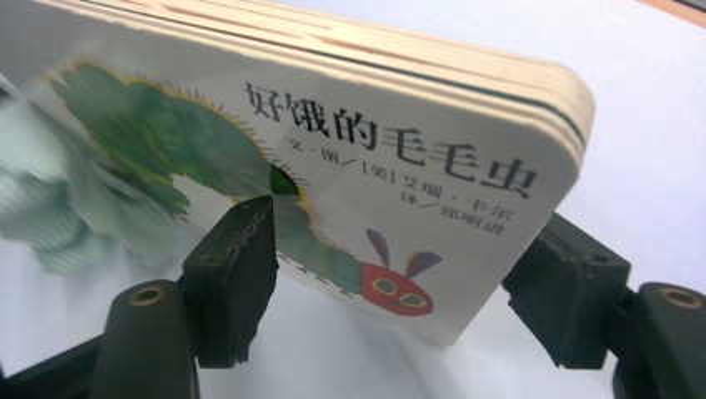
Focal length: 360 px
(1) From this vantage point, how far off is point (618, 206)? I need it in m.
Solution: About 0.182 m
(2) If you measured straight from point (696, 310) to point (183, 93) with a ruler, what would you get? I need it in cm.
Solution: About 10.2 cm
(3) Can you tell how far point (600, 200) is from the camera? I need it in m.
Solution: About 0.185 m
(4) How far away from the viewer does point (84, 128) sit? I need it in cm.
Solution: About 13.0 cm
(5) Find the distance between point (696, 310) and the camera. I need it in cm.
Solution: About 6.1 cm
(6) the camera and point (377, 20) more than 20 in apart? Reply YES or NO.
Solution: NO
